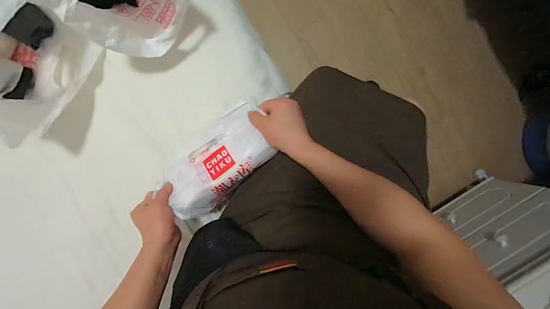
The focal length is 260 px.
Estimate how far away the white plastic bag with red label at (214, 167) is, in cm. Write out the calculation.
Opposite edges: (168, 204), (259, 132)
True size: about 19.4 cm
Size in pixels = sqrt((259 - 168)^2 + (204 - 132)^2) = 116 px
Depth = focal length * true size / size in pixels = 260 * 19.4 / 116 = 43.5 cm
